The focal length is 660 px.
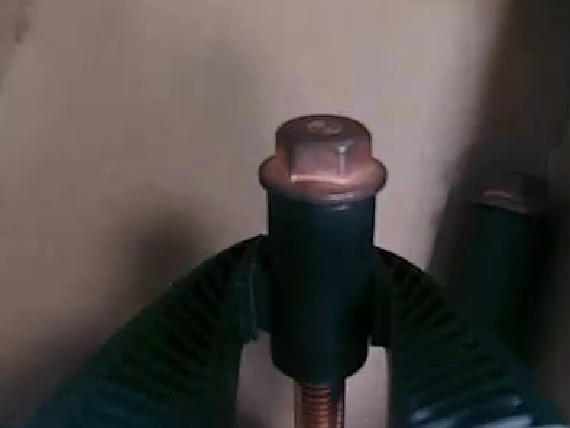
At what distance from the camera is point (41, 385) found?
0.169 m

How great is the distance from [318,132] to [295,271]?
0.025 metres

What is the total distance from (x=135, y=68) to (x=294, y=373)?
3.62 inches

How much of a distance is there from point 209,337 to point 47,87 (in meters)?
0.101

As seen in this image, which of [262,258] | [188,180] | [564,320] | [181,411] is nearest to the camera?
[181,411]

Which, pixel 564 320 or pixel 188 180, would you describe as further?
pixel 188 180

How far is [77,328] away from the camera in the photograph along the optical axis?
16.9cm

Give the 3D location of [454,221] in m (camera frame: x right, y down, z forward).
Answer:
(0.044, 0.002, 0.166)

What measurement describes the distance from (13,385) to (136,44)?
3.56 inches

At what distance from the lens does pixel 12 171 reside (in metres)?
0.173

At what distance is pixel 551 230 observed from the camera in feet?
0.533

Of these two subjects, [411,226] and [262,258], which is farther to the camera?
[411,226]

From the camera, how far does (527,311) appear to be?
15.7 centimetres

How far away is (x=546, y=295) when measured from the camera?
0.159 m

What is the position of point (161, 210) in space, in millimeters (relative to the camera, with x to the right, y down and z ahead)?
(-31, -1, 169)

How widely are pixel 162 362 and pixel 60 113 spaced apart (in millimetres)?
98

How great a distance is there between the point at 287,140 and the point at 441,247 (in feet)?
0.232

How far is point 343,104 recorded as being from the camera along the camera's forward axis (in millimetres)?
171

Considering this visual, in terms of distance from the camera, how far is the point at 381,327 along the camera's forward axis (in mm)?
123

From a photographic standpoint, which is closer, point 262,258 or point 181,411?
point 181,411

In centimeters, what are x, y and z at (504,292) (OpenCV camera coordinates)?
(5.2, 1.9, 15.5)

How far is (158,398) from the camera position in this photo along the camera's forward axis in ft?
0.299

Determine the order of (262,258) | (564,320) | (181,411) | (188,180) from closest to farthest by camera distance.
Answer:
1. (181,411)
2. (262,258)
3. (564,320)
4. (188,180)
